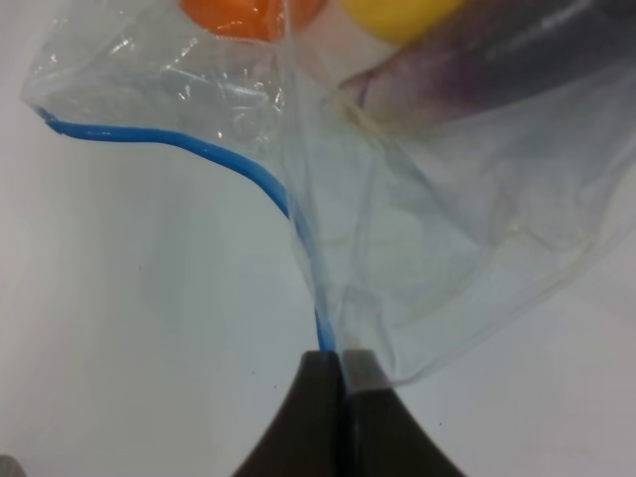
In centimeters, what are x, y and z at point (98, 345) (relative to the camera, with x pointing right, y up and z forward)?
(-11.2, -5.3, 30.8)

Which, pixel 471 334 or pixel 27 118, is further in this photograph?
pixel 27 118

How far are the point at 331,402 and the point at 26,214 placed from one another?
0.329 meters

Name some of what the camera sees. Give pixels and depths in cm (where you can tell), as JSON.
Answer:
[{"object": "bag", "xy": [447, 218], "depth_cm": 19.8}, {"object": "orange ball-shaped fruit", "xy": [248, 13]}, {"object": "worktop", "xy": [149, 299], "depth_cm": 28.7}, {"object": "yellow pear", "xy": [397, 15]}]

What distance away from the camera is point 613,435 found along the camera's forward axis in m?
0.161

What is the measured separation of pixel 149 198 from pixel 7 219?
140 millimetres

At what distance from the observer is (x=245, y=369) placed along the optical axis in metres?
0.244

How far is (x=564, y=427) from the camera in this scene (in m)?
0.169

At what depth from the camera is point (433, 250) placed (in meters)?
0.199

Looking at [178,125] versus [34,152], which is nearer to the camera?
[178,125]

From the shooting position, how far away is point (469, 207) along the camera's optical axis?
19.3 centimetres

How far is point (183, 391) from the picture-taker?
0.266m

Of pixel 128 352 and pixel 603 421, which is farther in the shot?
pixel 128 352

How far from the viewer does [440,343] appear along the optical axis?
189 millimetres

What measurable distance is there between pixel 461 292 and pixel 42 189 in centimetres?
27.2

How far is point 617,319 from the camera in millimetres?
165

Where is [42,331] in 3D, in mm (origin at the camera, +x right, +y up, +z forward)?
(-155, -51, 341)

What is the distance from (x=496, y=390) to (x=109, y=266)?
207 millimetres
